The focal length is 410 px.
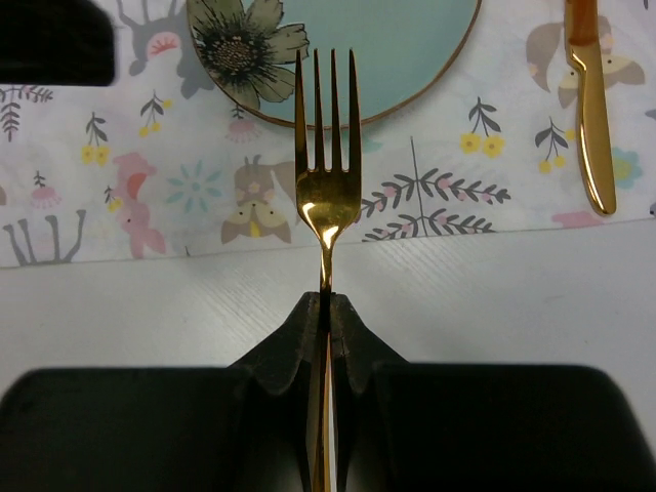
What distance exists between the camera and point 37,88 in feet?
1.036

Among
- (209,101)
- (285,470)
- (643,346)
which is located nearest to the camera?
(285,470)

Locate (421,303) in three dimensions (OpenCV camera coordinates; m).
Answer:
(0.063, 0.038, 0.261)

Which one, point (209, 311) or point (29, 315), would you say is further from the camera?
point (29, 315)

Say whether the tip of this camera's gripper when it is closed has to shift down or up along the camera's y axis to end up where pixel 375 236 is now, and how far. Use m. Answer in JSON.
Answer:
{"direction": "up", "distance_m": 0.026}

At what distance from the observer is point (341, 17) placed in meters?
0.276

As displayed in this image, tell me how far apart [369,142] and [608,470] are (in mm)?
257

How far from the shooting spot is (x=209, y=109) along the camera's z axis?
0.289 m

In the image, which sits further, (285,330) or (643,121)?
(643,121)

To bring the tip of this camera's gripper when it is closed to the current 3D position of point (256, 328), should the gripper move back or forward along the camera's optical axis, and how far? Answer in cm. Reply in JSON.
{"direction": "forward", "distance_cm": 12.7}

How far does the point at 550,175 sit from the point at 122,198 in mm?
295

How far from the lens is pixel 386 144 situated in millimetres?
269

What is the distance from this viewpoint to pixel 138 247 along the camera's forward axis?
292 millimetres

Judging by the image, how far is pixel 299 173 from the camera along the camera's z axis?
141 millimetres

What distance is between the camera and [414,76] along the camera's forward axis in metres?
0.257

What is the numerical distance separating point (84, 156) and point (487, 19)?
30.3 centimetres

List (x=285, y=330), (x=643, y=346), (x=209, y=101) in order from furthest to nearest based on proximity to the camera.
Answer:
(x=209, y=101) > (x=643, y=346) > (x=285, y=330)

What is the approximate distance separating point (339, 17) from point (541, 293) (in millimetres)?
226

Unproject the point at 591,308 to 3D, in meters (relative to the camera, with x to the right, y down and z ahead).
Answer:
(0.164, 0.039, 0.245)

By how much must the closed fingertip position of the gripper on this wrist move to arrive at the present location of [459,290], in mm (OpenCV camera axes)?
(86, 9, 109)

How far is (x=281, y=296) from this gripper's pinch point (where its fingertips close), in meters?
0.130

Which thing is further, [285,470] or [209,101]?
[209,101]

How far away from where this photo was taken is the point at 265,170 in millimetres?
280

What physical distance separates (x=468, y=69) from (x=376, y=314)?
6.79 inches

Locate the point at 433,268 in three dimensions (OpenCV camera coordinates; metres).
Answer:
(0.070, 0.015, 0.261)

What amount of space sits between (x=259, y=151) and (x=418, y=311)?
153mm

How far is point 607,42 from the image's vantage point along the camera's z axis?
253 millimetres
